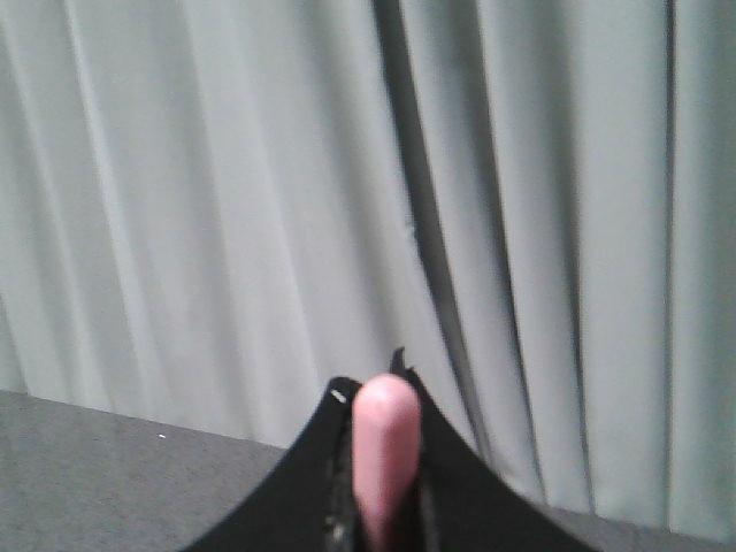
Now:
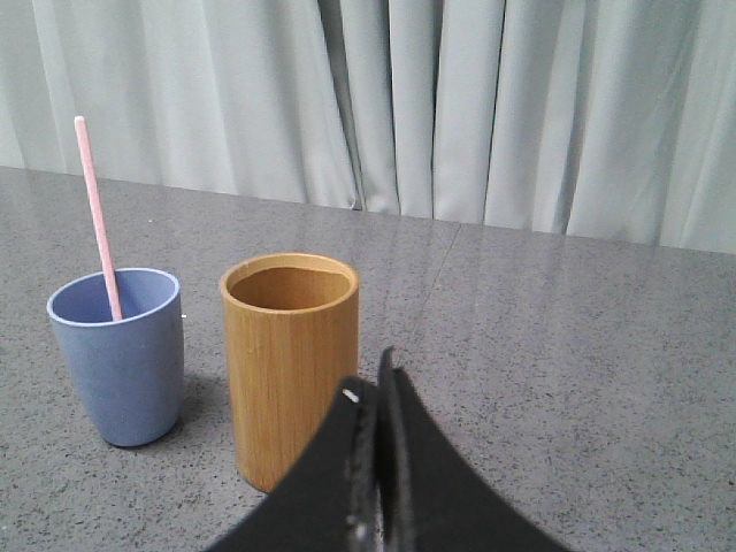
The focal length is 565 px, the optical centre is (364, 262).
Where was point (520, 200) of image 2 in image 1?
[720, 503]
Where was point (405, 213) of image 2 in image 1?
[554, 503]
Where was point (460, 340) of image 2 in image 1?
out of view
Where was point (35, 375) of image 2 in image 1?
out of view
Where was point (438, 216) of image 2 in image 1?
[601, 512]
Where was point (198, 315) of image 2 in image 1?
out of view
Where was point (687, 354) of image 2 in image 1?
out of view
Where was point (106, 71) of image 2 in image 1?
[193, 323]
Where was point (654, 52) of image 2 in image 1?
out of view
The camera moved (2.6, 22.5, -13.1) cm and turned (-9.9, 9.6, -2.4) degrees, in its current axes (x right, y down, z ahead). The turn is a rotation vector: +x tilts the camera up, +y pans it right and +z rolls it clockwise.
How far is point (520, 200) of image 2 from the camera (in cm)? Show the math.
Same point in image 1: (720, 503)
Lens distortion: small
With the camera's turn undone = (720, 503) rotated by (9.9, -9.6, 2.4) degrees = (578, 391)
Shift in y = 391 - 200 = 191 px
Pixels from centre = 391 - 262 = 129 px
Depth = (focal length * move down - pixels from centre * move ahead) / shift = (565 * 22.5 - 129 * (-13.1)) / 191 = (12712.5 - (-1689.9)) / 191 = 14402.4 / 191 = 75.4 cm
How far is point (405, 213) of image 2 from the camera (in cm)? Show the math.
Same point in image 1: (554, 503)
Lens distortion: small
With the camera's turn undone = (554, 503) rotated by (9.9, -9.6, 2.4) degrees = (439, 393)
Shift in y = 393 - 213 = 180 px
Pixels from centre = 393 - 262 = 131 px
Depth = (focal length * move down - pixels from centre * move ahead) / shift = (565 * 22.5 - 131 * (-13.1)) / 180 = (12712.5 - (-1716.1)) / 180 = 14428.6 / 180 = 80.2 cm
